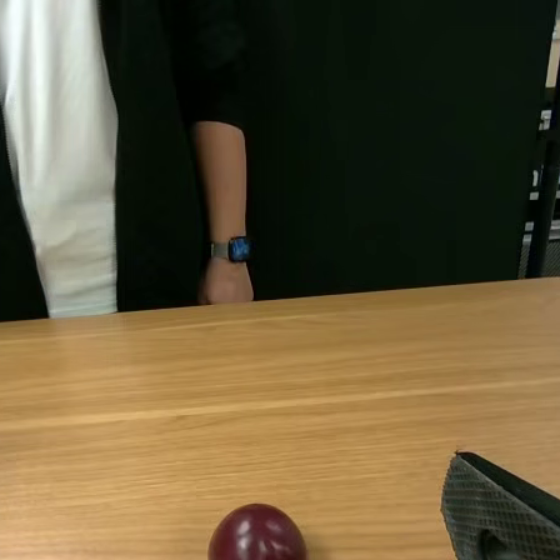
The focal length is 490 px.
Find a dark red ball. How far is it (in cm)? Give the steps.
Pixel: (256, 550)
Endpoints: (209, 551), (305, 551)
Size in pixels = 305 - 209 = 96 px
Physical size ≈ 5.1 cm
Distance from the camera = focal length × physical size / size in pixels = 490 × 5.1 / 96 = 26.0 cm
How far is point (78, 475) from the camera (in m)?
0.368
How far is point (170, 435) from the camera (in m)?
0.403
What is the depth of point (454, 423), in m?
0.384
